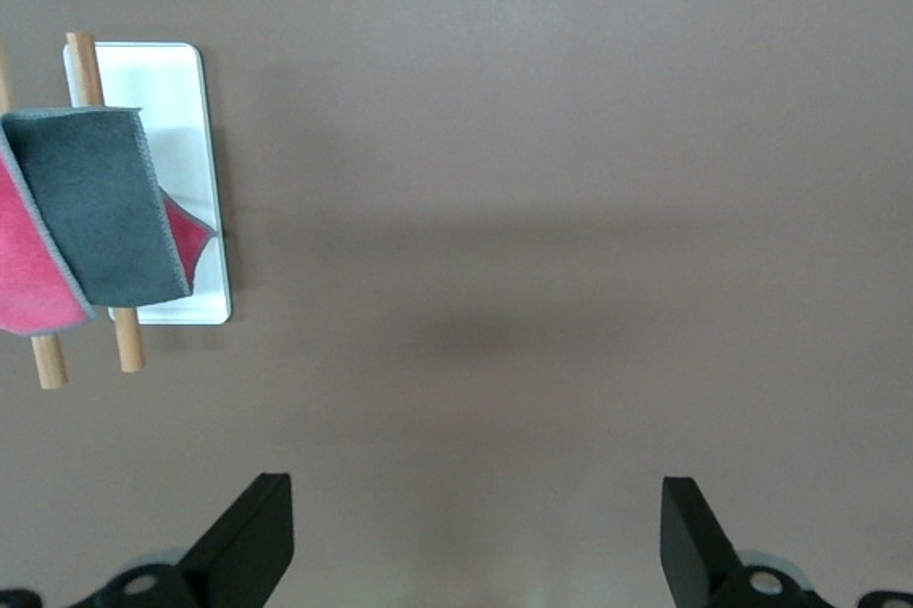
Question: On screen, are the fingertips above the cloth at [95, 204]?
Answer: No.

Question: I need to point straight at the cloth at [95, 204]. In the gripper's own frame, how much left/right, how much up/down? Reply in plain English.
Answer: It's 26.5 cm to the left and 7.1 cm up.

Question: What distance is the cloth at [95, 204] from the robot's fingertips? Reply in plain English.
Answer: Roughly 36.7 cm.

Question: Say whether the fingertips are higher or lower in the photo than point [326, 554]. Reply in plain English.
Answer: The fingertips are higher in the photo.

